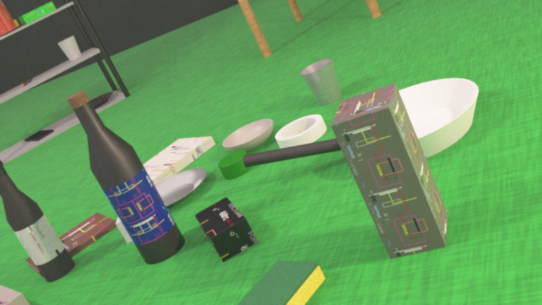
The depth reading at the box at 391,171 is 0.8 m.
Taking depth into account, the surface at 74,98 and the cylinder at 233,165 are 0.4 m apart.
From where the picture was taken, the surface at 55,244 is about 1.3 m away.
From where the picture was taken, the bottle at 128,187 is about 1.1 m away.
